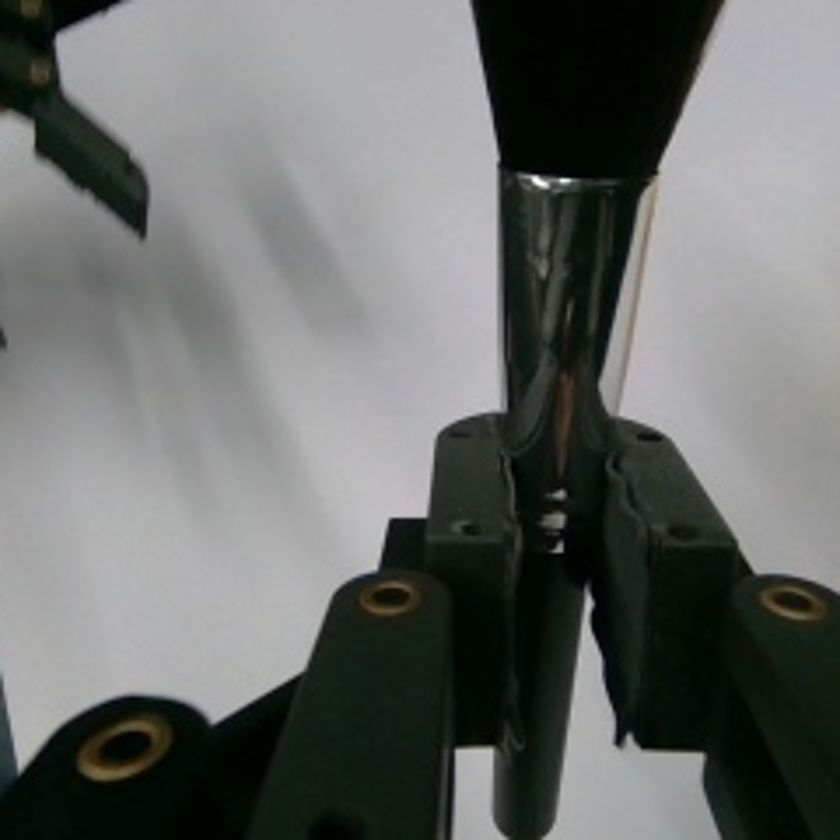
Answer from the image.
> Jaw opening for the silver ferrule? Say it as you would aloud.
Fourteen millimetres.
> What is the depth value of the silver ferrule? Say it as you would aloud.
Seventy-six millimetres.
